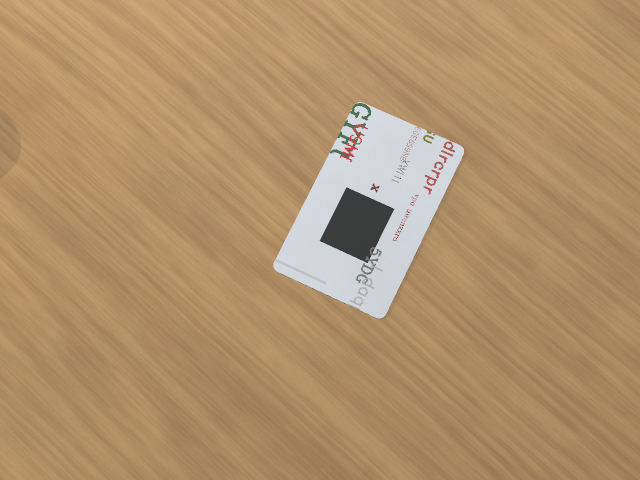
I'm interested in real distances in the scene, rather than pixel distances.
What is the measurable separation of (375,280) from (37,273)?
14.9cm

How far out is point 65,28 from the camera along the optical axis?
617 mm

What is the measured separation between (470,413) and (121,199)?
18.0cm

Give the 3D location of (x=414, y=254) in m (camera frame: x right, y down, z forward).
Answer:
(0.041, 0.006, 0.578)

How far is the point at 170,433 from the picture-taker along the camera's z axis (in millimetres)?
566

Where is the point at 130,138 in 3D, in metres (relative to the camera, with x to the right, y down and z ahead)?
(-0.085, -0.046, 0.601)

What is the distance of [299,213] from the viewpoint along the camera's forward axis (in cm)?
58.6

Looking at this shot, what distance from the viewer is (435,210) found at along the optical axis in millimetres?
583

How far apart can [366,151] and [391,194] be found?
23mm

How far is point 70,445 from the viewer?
568 mm

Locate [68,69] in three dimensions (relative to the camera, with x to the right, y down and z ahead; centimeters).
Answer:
(-11.5, -7.8, 61.1)

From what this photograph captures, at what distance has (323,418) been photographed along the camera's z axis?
1.850ft

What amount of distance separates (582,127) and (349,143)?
0.103 m

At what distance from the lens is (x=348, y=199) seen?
58.7 centimetres

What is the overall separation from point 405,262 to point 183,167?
0.355 ft

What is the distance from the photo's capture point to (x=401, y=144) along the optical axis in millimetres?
591

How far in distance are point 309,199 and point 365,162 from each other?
3.0 centimetres

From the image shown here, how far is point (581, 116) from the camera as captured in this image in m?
0.590
